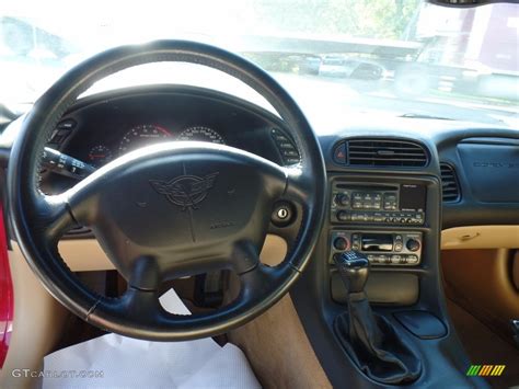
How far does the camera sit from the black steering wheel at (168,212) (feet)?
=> 4
